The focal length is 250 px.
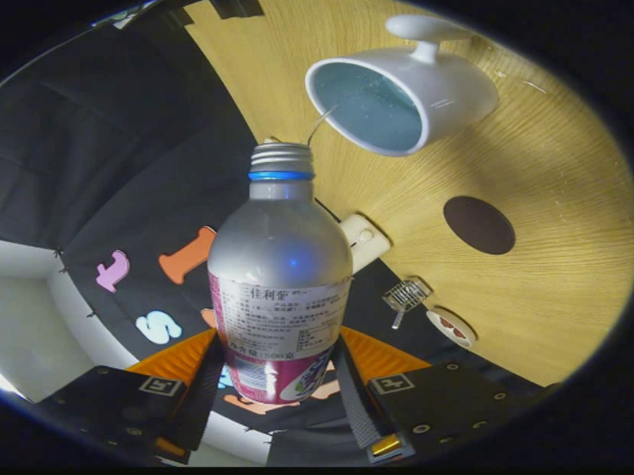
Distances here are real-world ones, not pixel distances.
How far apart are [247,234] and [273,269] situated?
19 millimetres

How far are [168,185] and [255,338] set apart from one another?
0.972 m

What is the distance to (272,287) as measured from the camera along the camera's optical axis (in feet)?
0.292

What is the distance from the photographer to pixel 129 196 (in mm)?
804

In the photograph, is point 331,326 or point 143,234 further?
point 143,234

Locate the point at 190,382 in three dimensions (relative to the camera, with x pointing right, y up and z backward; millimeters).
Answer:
(-48, -68, -75)

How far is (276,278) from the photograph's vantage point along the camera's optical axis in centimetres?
8.9

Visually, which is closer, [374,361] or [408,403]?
[408,403]

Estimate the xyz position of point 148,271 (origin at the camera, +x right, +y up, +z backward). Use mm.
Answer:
(-697, -166, -867)

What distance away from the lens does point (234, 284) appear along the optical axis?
9.1 centimetres

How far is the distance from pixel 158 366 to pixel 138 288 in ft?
3.462

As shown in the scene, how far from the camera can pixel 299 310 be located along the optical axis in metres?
0.094

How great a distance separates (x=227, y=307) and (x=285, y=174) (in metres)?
0.069

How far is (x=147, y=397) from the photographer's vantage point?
0.052m

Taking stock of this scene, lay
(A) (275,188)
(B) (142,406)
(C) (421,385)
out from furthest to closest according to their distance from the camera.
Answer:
(A) (275,188)
(C) (421,385)
(B) (142,406)

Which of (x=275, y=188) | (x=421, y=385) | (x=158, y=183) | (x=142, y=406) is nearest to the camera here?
(x=142, y=406)

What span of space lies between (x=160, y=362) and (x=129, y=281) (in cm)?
107.1

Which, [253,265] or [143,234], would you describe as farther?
[143,234]

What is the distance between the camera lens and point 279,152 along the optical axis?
0.319 feet

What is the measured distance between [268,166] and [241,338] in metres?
0.086

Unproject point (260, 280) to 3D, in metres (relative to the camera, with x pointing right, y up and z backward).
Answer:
(-0.020, -0.018, -0.089)

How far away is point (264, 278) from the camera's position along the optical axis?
0.089m

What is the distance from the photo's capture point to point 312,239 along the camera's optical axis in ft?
0.315
